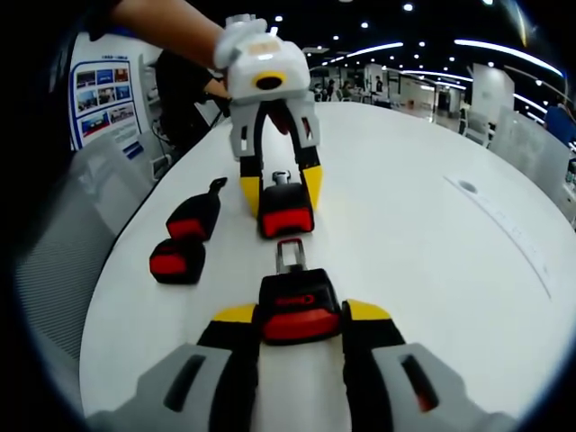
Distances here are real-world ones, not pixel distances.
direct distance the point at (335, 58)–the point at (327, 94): 1429 mm
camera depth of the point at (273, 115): 198 mm
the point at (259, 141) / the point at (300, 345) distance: 195 mm
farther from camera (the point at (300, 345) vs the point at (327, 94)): The point at (327, 94)
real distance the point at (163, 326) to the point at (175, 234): 100 mm
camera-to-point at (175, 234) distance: 178 mm
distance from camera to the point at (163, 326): 114 mm
